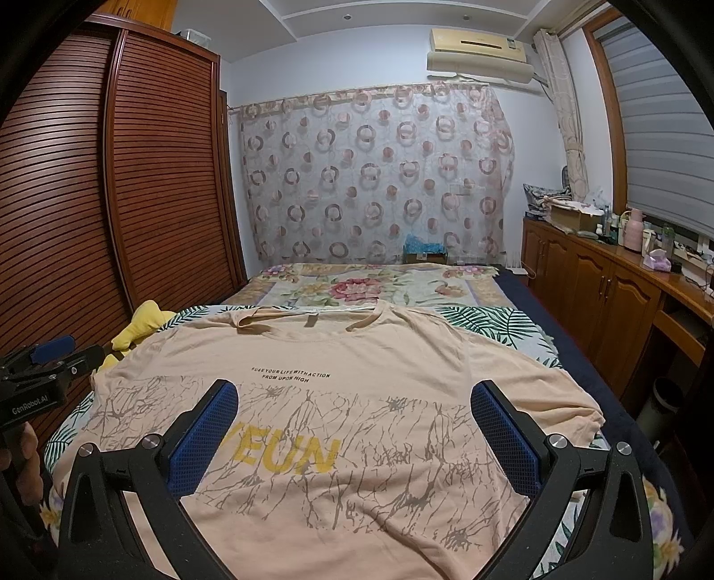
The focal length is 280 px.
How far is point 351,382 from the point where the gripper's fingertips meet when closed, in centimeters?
16.3

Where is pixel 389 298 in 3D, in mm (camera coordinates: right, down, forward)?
(143, -26, 1142)

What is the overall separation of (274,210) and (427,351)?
85.79 inches

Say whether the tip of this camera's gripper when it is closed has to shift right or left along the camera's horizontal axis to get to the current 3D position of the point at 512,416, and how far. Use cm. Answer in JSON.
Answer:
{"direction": "right", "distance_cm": 5.1}

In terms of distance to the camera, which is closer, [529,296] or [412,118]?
[529,296]

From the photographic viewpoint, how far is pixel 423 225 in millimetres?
2038

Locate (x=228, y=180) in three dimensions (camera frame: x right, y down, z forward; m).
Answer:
(-0.701, -0.685, 1.320)

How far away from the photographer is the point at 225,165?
4.128 feet

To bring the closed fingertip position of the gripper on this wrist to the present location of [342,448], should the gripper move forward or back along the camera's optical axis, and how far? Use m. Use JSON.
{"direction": "forward", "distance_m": 0.078}

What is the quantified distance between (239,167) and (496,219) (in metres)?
2.161

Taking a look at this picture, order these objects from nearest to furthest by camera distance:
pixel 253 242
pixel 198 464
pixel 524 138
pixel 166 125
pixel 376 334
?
1. pixel 198 464
2. pixel 376 334
3. pixel 166 125
4. pixel 524 138
5. pixel 253 242

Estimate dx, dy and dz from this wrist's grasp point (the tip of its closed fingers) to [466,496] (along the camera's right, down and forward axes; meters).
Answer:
(0.080, 0.102, 0.025)

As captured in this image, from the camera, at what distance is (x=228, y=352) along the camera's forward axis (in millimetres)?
347

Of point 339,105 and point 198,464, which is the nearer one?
point 198,464

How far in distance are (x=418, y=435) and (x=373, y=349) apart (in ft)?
0.450

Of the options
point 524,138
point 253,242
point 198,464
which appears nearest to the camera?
point 198,464

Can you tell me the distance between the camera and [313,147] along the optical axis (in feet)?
6.312

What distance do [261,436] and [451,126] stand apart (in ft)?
7.313

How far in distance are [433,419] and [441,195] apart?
202.0 centimetres

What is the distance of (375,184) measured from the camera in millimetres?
1982

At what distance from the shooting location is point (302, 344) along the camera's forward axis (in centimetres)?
35.6

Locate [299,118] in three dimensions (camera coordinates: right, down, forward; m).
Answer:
(-0.440, -1.488, 1.829)

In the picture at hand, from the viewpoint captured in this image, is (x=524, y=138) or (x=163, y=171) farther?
(x=524, y=138)

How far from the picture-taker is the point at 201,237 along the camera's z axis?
3.771ft

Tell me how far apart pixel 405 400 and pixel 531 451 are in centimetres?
19.8

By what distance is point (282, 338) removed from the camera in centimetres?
37.2

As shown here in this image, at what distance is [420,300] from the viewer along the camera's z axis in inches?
43.14
